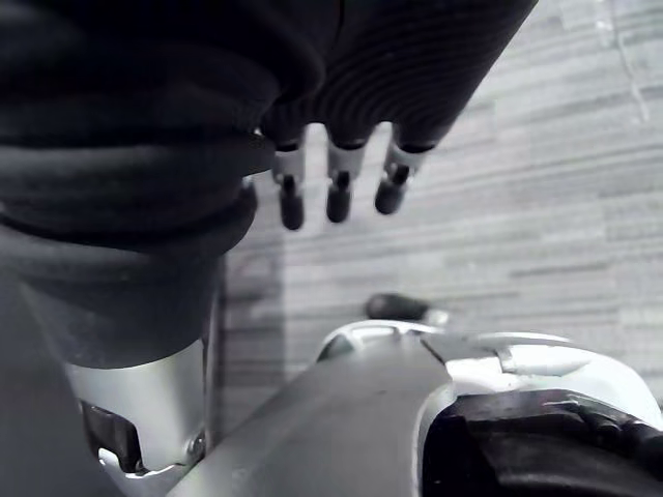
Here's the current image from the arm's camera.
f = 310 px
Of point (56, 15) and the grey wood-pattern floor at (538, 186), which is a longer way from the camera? grey wood-pattern floor at (538, 186)
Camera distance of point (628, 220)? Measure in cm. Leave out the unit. 49.1
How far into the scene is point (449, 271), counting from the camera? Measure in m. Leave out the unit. 0.559
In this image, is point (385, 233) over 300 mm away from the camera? Yes.
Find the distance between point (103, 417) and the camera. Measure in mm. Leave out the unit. 72
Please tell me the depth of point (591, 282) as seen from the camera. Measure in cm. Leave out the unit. 49.7
